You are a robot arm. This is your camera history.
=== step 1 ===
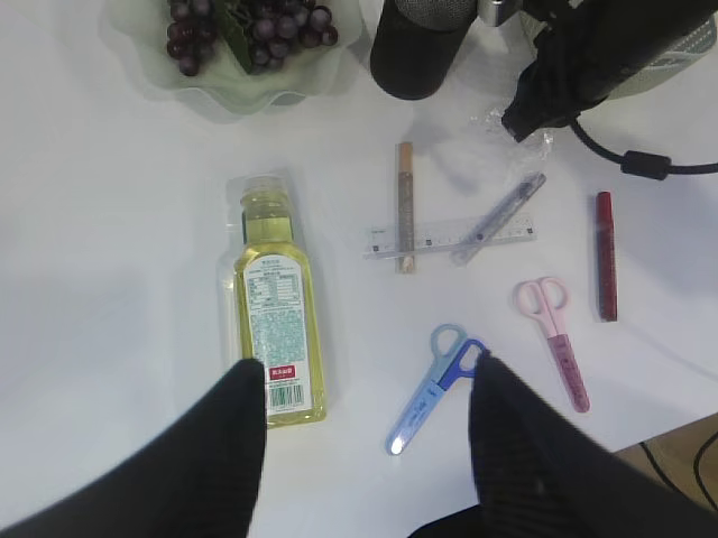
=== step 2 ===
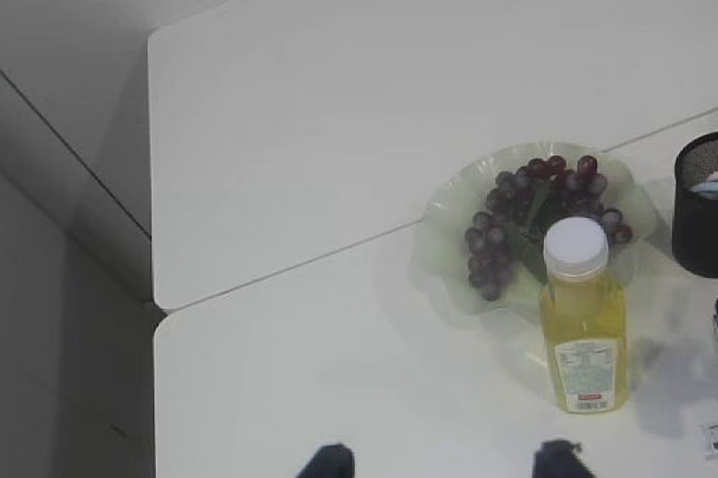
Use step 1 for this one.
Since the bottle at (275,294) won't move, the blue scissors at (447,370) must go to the left in the image to meet it.
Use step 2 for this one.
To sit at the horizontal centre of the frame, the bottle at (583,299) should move left.
